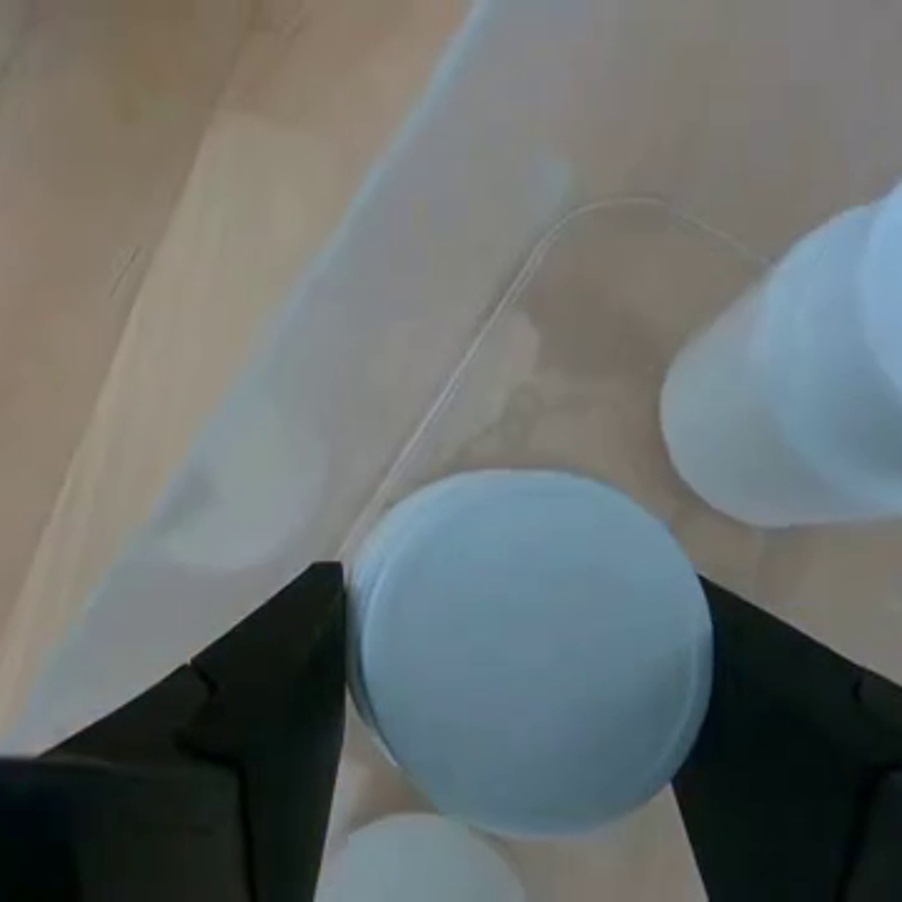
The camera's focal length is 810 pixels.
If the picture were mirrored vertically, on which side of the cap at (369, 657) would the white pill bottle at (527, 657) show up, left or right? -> right
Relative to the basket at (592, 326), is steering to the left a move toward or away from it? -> away from
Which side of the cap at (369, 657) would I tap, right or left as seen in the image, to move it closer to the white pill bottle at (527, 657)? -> left
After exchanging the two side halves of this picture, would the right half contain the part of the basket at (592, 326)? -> no
